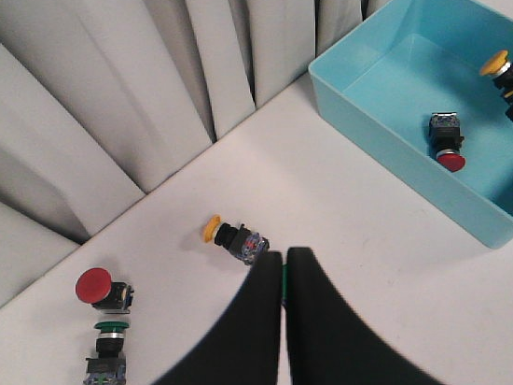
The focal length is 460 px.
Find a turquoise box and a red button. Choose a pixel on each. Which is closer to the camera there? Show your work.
Turquoise box: pixel (409, 64), depth ≈ 69.7 cm
Red button: pixel (93, 285), depth ≈ 49.6 cm
Compare the depths: 49.6 < 69.7
Closer to the camera: red button
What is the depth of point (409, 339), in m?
0.510
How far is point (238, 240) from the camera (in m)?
0.554
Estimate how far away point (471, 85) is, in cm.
66.7
